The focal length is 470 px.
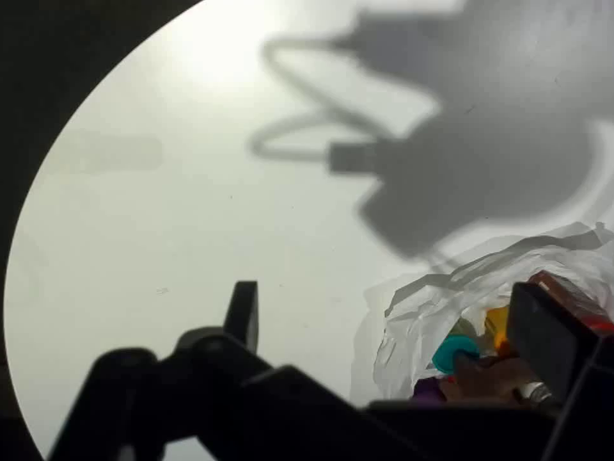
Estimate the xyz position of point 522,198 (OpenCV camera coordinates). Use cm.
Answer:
(22.5, -3.3, 49.6)

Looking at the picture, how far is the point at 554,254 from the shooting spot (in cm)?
51.5

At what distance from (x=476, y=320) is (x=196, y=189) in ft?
1.14

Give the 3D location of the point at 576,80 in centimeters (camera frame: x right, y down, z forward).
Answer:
(25.6, -14.2, 45.3)

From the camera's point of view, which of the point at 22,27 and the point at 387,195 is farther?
the point at 22,27

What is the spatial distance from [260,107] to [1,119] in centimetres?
124.2

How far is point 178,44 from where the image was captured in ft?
1.46

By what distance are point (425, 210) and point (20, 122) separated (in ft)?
4.33

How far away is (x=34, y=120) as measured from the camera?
4.438 feet

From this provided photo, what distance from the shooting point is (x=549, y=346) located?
13.6cm

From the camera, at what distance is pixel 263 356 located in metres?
0.57

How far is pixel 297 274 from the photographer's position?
0.53 meters

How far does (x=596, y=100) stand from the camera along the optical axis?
0.46m

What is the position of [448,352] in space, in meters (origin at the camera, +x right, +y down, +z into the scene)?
(0.151, 0.131, 0.506)

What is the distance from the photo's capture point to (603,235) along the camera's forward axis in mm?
511

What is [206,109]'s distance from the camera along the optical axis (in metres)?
0.47

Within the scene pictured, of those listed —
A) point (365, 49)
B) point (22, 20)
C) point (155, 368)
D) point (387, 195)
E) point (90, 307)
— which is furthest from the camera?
point (22, 20)

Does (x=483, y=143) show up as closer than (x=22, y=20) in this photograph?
Yes

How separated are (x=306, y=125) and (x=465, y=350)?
29.5 centimetres

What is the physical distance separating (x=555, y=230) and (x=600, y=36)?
192 mm

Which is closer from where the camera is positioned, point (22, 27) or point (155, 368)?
point (155, 368)

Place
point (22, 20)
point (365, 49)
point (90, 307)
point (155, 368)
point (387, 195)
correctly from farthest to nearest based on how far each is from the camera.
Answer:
point (22, 20)
point (90, 307)
point (387, 195)
point (365, 49)
point (155, 368)

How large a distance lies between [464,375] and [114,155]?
1.429 feet
